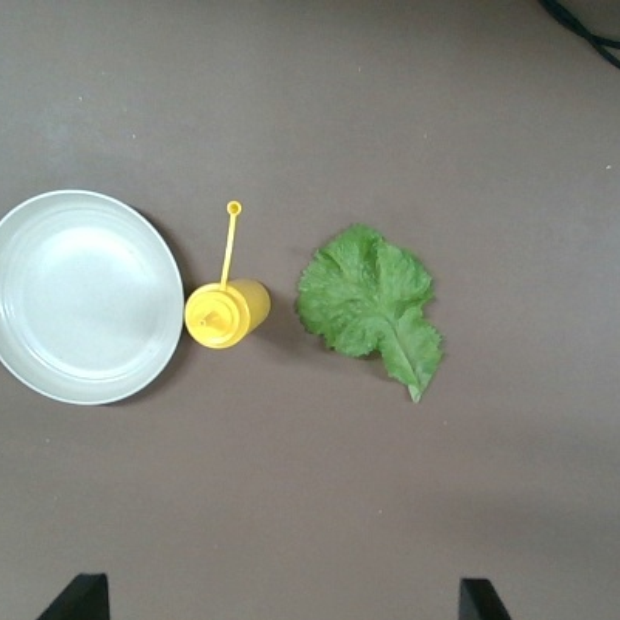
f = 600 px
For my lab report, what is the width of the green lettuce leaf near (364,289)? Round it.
14 cm
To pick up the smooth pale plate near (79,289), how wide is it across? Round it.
20 cm
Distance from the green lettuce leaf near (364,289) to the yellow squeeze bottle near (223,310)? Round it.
17 cm
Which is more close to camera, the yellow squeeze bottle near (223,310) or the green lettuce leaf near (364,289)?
the yellow squeeze bottle
